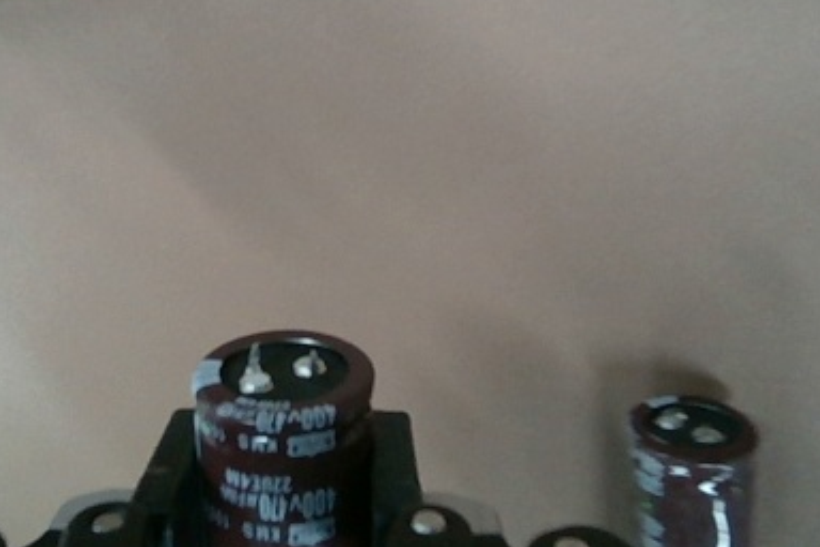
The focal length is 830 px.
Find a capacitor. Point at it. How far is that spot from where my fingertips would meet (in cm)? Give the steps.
Where the fingertips would meet: pixel (288, 486), depth ≈ 16.4 cm
Capacitor: pixel (690, 443), depth ≈ 19.6 cm
Ahead = object depth − fingertip depth = 19.6 − 16.4 = 3.2 cm
Right of the fingertips ≈ 9.4 cm
Down from the fingertips ≈ 0.2 cm
Total distance = √(ahead² + right² + down²) = √(3.2² + 9.4² + 0.2²) = 9.9 cm
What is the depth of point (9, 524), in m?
0.338
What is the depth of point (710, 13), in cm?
19.0
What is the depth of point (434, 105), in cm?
22.1
